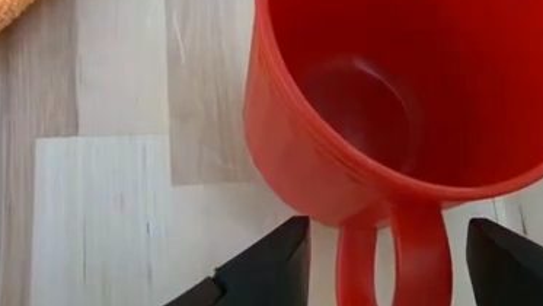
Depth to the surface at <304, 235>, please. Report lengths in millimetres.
96
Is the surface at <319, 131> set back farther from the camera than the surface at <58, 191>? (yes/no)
No
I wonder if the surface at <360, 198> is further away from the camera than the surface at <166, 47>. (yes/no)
No
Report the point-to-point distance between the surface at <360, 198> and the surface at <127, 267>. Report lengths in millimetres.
99
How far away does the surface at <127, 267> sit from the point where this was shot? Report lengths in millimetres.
174
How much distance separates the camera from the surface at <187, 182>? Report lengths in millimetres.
184
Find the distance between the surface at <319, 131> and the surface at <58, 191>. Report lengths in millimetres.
120
